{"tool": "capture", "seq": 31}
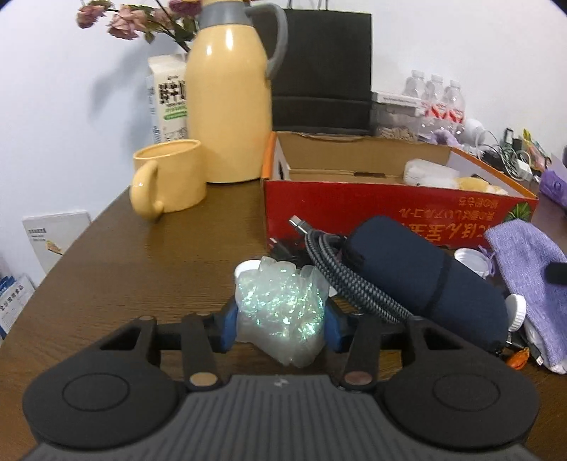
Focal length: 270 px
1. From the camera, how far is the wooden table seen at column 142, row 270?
22.3cm.
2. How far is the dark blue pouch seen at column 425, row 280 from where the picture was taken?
13.7cm.
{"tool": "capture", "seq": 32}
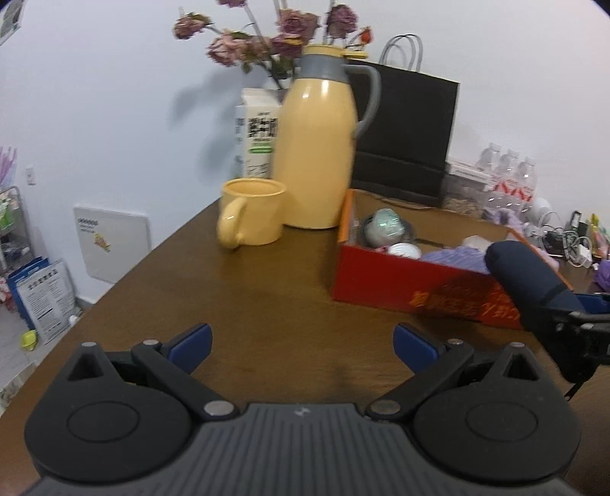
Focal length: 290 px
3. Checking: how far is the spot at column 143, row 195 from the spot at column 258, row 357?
79.6cm.
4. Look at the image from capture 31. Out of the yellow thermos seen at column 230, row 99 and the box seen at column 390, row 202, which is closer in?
The box.
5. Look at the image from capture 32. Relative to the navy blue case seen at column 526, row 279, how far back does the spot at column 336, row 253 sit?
25.1cm.
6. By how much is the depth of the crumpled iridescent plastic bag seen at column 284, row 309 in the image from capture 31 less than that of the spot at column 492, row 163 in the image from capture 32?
44.9cm.
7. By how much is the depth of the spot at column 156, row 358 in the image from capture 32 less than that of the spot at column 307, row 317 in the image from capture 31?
4.9cm.
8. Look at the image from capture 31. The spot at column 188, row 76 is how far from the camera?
32.0cm.
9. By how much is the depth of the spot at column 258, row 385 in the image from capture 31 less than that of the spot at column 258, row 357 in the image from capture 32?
17.4cm.
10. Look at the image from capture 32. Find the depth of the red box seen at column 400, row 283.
28.3cm.
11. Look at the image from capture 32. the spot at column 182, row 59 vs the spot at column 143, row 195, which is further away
The spot at column 143, row 195.
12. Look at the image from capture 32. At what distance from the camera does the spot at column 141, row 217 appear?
83.2cm.
